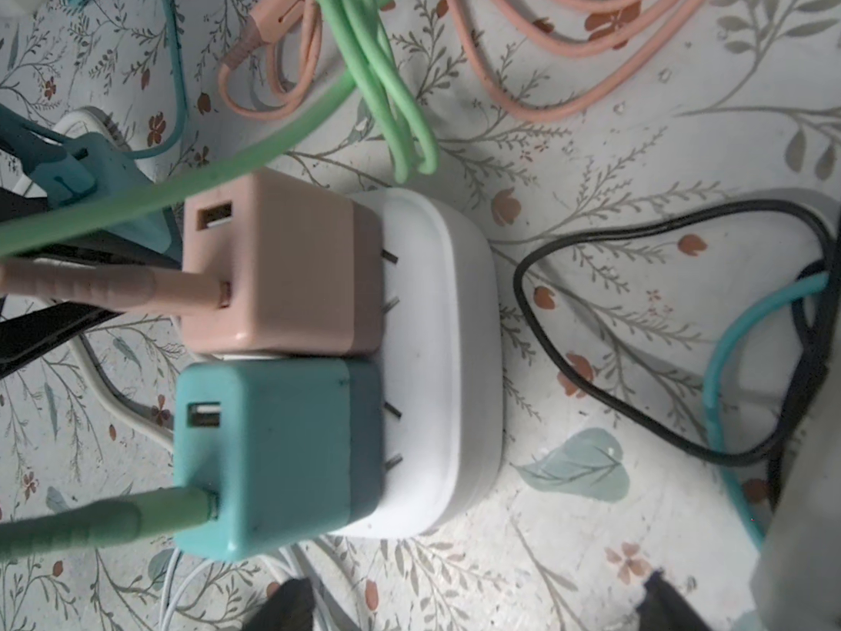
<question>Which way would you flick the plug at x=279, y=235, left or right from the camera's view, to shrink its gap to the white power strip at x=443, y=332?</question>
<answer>right</answer>
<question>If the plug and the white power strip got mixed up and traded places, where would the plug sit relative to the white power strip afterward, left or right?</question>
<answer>right</answer>
